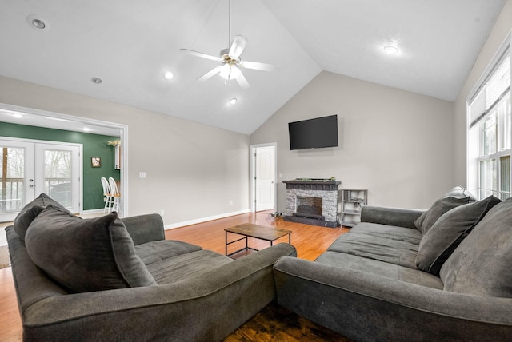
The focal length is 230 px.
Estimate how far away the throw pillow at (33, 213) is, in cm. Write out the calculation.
Endpoints: (14, 231), (62, 205)
Real size: about 29.3 cm
Size in pixels = sqrt((62 - 14)^2 + (231 - 205)^2) = 55 px
Distance from the camera = focal length * real size / size in pixels = 230 * 29.3 / 55 = 122.5 cm
